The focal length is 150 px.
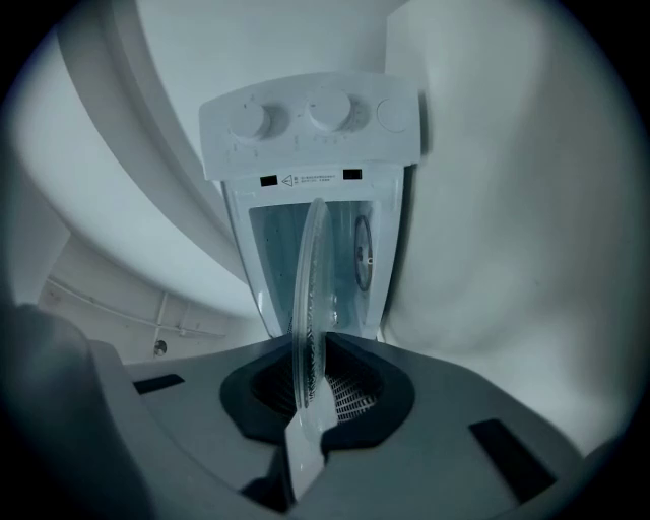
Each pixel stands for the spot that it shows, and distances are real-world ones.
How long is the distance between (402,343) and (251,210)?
0.320 metres

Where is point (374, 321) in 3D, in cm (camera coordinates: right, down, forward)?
(10.3, 13.1, 29.4)

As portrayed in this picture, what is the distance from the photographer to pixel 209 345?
2.466m

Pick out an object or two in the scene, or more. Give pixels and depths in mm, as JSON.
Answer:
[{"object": "microwave", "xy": [315, 133], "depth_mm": 127}]

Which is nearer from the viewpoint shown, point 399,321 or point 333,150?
point 333,150

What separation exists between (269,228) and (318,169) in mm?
137

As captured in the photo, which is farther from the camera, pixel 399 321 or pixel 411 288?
pixel 399 321

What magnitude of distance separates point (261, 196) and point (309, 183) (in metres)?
0.067

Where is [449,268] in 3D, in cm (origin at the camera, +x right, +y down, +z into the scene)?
(12.1, 1.0, 12.4)

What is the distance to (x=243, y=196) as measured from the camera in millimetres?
186

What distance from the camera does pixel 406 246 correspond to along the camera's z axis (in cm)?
21.2

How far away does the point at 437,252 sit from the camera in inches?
5.61

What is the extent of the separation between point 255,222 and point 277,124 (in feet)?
0.449

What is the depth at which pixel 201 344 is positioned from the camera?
2248mm

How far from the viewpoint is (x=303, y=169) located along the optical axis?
16.4 centimetres

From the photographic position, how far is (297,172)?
0.166 meters

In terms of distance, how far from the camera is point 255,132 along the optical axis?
0.121 meters

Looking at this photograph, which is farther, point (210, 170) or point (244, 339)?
point (244, 339)
